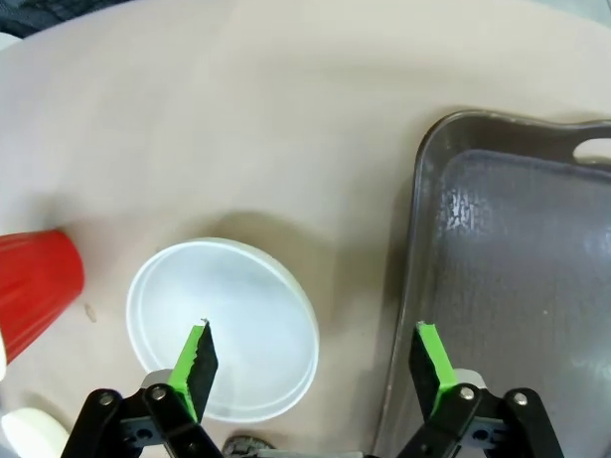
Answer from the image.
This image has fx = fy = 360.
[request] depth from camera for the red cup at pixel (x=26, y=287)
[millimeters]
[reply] 181 mm
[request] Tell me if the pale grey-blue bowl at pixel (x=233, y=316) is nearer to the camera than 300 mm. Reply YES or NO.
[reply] YES
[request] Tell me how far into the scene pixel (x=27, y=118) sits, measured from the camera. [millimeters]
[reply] 230 mm
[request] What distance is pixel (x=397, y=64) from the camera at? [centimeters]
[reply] 18.3 cm
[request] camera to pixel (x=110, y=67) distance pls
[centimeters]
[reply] 20.9 cm
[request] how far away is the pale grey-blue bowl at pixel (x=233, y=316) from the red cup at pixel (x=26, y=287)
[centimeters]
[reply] 14.4 cm
